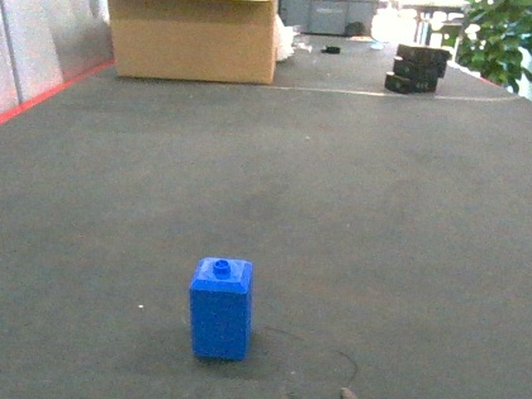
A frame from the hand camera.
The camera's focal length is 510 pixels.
Am I right that the small bright blue plastic block located at [221, 289] is wider than 0.9 inches?

yep

Give the depth of the small bright blue plastic block located at [221, 289] relative to the camera.

approx. 15.4 inches

In the real world, how long is the small bright blue plastic block located at [221, 289]?

approx. 3.2 inches

